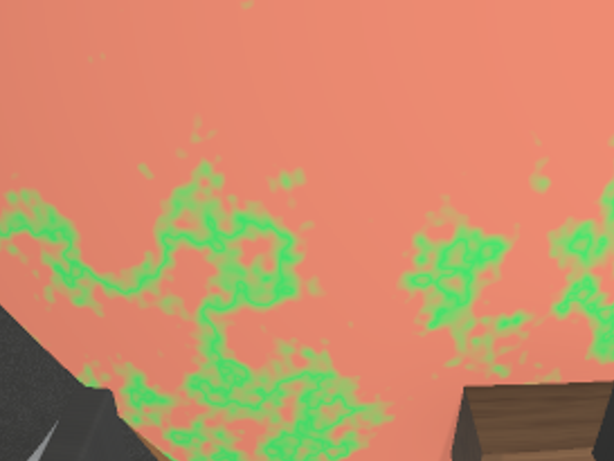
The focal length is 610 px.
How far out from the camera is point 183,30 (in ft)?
0.533

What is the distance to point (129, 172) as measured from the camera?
17.9cm

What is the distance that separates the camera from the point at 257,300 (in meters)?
0.194

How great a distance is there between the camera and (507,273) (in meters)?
0.187

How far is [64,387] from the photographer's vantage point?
120.5 cm

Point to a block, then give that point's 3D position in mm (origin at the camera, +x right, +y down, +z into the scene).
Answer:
(547, 446), at (74, 67, 173)
